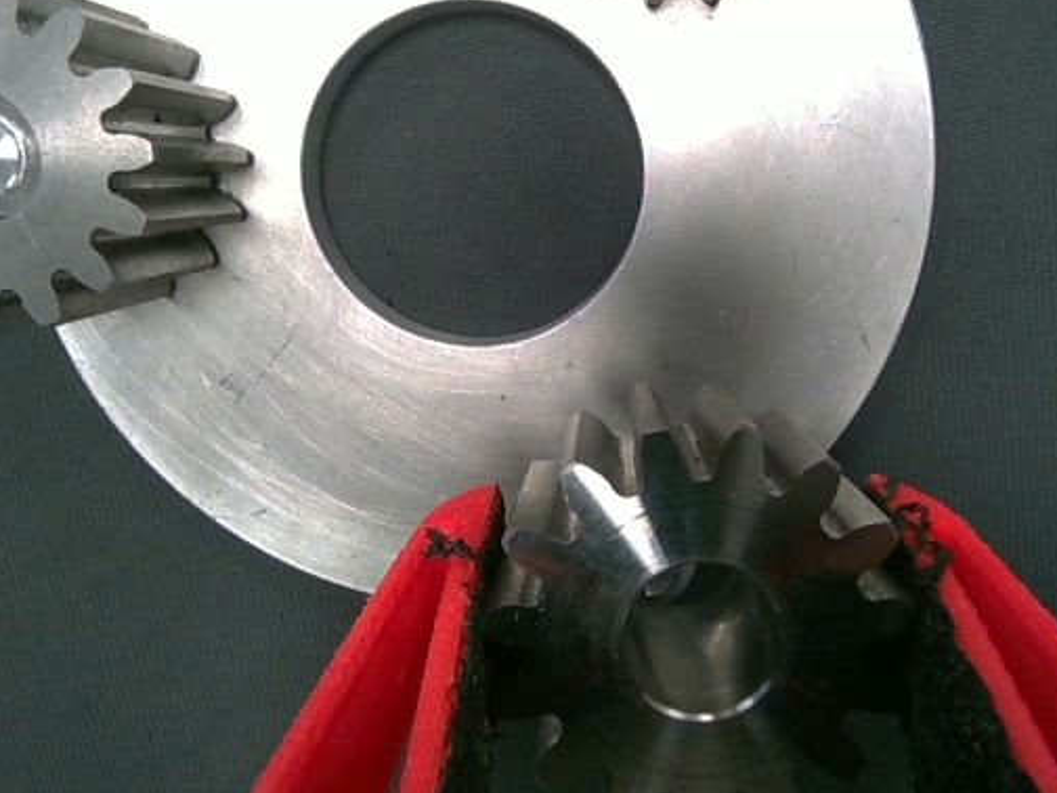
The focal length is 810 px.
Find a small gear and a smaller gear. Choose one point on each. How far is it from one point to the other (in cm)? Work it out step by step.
Small gear: at (78, 160), depth ~ 9.2 cm
Smaller gear: at (693, 605), depth ~ 8.6 cm
Gap across the image ~ 8.5 cm
Depth gap = 9.2 - 8.6 = 0.6 cm
Straight-line distance = sqrt(gap across the image**2 + depth gap**2) = sqrt(8.5**2 + 0.6**2) = 8.5 cm
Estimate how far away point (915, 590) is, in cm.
7.8
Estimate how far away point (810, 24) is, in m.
0.116
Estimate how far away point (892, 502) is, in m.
0.086
